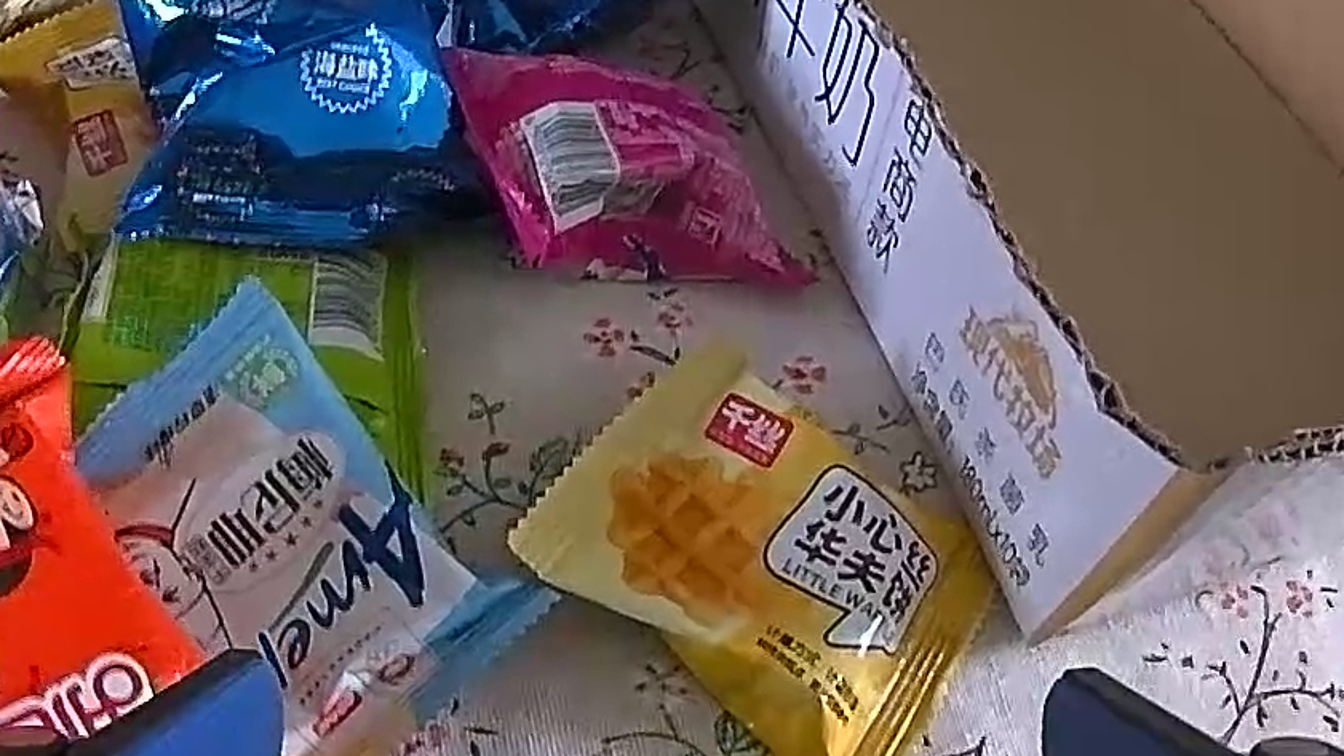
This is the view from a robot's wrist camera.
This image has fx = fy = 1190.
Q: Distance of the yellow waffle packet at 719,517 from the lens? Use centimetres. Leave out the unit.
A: 22.5
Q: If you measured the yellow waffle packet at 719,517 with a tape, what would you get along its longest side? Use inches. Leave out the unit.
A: 3.2
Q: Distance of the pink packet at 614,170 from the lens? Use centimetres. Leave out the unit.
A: 24.5
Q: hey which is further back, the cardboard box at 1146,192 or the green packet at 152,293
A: cardboard box
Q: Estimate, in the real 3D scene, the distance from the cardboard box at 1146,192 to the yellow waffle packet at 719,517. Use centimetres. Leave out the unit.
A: 17.9
